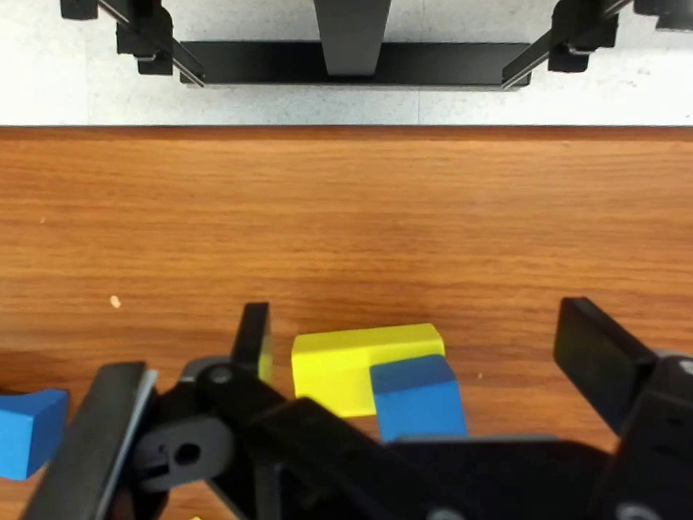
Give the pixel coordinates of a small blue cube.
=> 419,404
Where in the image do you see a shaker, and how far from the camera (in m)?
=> I can't tell, because I don't see any shaker.
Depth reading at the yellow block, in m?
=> Estimated at 0.210 m.
